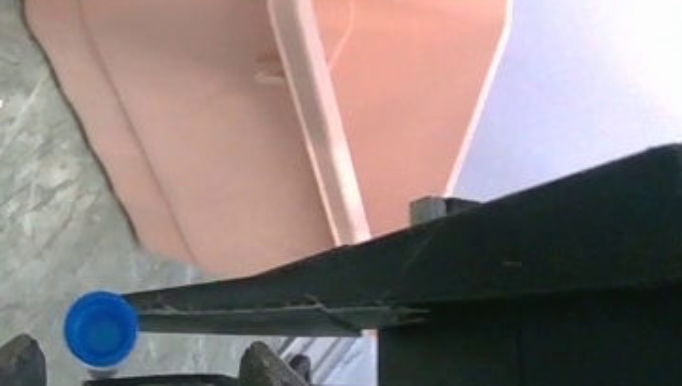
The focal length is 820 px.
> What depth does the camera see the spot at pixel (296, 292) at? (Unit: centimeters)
16.5cm
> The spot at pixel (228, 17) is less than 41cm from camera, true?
Yes
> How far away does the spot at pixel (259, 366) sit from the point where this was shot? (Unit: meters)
0.121m
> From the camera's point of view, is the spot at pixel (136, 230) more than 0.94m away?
No
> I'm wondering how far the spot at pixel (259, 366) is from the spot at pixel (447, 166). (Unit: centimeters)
34.6cm
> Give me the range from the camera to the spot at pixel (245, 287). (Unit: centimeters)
16.7cm
